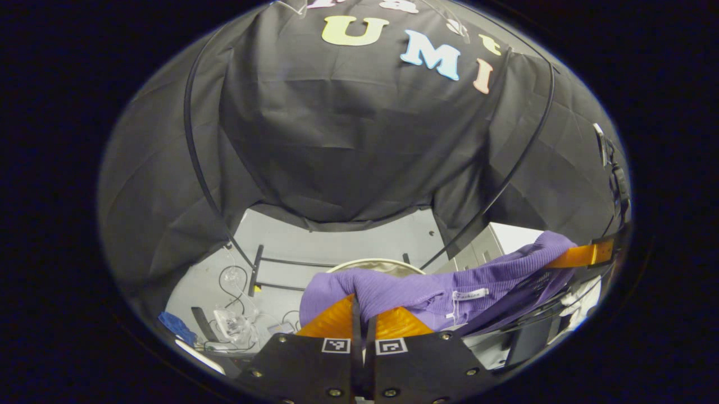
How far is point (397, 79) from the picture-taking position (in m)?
0.56

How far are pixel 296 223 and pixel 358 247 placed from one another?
1.411ft

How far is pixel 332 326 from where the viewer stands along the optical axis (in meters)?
0.08

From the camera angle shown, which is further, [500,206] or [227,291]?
[500,206]

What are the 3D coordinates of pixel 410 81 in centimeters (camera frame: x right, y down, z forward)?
(21.3, -59.0, 56.0)

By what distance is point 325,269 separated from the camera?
0.86 meters

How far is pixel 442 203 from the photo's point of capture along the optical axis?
4.495ft

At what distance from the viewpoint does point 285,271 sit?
779 millimetres

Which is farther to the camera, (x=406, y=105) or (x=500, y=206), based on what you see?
(x=500, y=206)

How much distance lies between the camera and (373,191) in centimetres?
101.6

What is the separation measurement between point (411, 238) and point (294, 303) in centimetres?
88.8

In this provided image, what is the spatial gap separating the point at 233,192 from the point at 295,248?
0.55m

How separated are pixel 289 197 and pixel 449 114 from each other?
1007 millimetres

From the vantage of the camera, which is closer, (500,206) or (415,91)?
(415,91)

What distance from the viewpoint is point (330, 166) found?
850mm

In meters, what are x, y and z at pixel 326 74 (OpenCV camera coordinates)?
(-0.137, -0.609, 0.537)

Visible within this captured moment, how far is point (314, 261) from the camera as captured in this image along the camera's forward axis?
89.9cm

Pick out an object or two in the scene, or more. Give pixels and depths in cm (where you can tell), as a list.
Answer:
- laundry hamper (373, 264)
- white neck label (471, 294)
- grey floor (337, 244): 103.7 cm
- purple garment (427, 288)
- black clothes rack (192, 147)
- blue cloth (177, 326)
